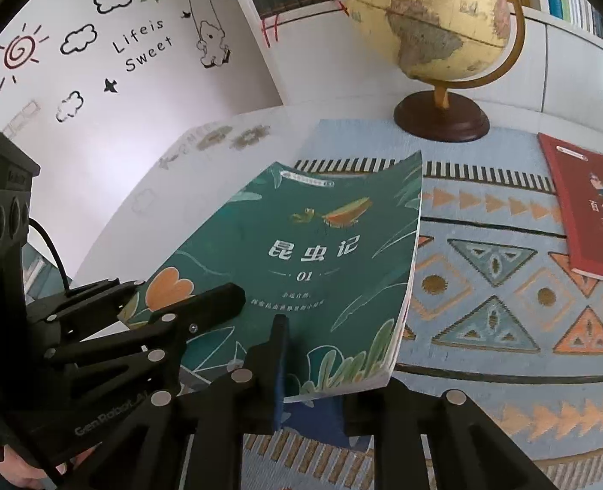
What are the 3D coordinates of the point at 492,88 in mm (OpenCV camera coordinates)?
(312, -263, 290)

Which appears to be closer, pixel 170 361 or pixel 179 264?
pixel 170 361

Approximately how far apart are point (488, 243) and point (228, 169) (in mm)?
348

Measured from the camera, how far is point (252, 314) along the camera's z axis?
141 millimetres

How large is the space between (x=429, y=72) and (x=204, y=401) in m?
0.321

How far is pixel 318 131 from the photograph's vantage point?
1.178ft

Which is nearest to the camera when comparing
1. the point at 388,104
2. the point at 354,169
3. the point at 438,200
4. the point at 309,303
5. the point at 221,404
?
the point at 221,404

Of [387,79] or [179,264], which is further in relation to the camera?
[387,79]

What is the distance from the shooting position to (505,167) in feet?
0.715

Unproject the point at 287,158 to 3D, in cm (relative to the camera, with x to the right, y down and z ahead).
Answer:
(-1.9, -11.5, 33.7)

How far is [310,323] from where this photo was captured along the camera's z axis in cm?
11.9

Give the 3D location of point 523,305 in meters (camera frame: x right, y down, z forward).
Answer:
(0.162, 0.042, 0.138)

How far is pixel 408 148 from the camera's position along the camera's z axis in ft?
0.915

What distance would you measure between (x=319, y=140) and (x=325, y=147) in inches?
0.96

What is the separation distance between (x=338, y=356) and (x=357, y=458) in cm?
9.6

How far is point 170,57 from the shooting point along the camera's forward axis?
1.180m

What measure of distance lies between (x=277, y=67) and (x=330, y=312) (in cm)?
46.9

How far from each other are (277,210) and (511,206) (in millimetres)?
219

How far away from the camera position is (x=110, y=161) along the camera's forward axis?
103.7cm

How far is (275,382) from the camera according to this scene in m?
0.074

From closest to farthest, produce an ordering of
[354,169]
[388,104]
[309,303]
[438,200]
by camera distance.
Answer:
[309,303] < [438,200] < [354,169] < [388,104]

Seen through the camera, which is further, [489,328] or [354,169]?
[354,169]

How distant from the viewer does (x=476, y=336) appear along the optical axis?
14.2 cm
